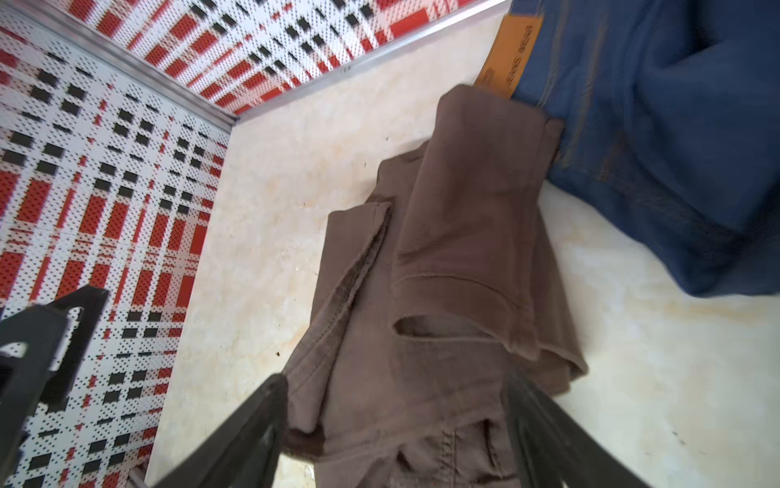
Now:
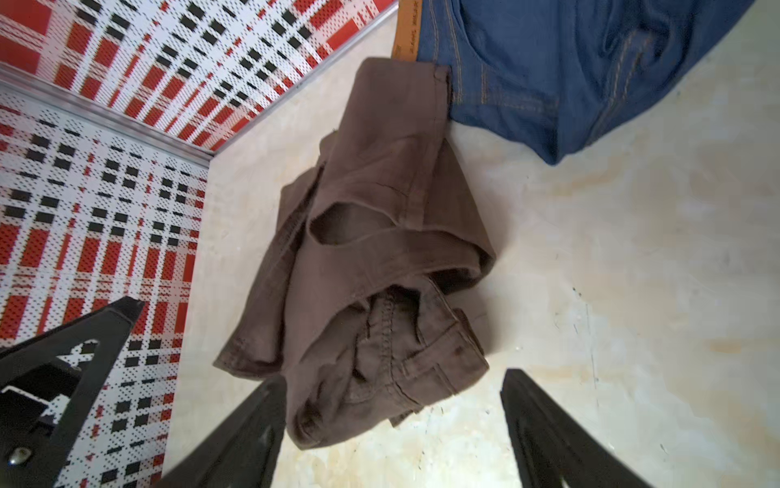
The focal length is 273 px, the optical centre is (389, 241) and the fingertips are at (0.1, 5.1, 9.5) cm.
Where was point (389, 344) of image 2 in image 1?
[452, 451]
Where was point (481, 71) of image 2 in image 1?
[611, 144]
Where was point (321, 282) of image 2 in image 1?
[395, 383]
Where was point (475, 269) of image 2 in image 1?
[566, 388]
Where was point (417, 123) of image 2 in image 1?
[510, 181]
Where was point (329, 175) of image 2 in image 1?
[409, 237]
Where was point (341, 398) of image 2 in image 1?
[381, 484]
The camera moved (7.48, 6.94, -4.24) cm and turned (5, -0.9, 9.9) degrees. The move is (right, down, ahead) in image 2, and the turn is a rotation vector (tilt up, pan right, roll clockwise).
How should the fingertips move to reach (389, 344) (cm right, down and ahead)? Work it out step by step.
In image 1: (452, 451)
Lens distortion: small
With the camera's turn undone = (452, 451) rotated by (-5, 0.9, -9.9) degrees = (502, 477)
Shift in y = 477 - 344 = 133 px
Pixels from centre = 477 - 241 = 236 px
Depth = (focal length × move down - pixels from centre × move ahead) / shift = (273 × 6.94 - 236 × (-4.24)) / 133 = (1894.62 - (-1000.64)) / 133 = 2895.26 / 133 = 21.8 cm
Right of the camera ≈ 0.0 cm
Down from the camera ≈ 7.6 cm
Offset = (right, down, depth) - fingertips = (0.0, 7.6, 21.8) - (0.1, 5.1, 9.5) = (-0.1, 2.5, 12.3) cm
If I closed now, would that point be between the fingertips? no
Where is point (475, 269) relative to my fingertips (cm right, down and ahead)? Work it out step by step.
In image 1: (566, 388)
Lens distortion: small
With the camera's turn undone = (566, 388) rotated by (-5, 0.9, -9.9) degrees = (607, 386)
Shift in x = 607 - 475 = 132 px
Pixels from centre = 607 - 389 = 218 px
Depth = (focal length × move right - pixels from centre × move ahead) / shift = (273 × 7.48 - 218 × (-4.24)) / 132 = (2042.04 - (-924.32)) / 132 = 2966.36 / 132 = 22.5 cm
Right of the camera = (x - centre x) × depth / focal length = (475 - 389) × 22.5 / 273 = 7.1 cm
Down from the camera = (y - centre y) × depth / focal length = (269 - 241) × 22.5 / 273 = 2.3 cm
Offset = (right, down, depth) - fingertips = (7.1, 2.3, 22.5) - (0.1, 5.1, 9.5) = (7.0, -2.8, 13.0) cm
If I closed now, would that point be between the fingertips? no
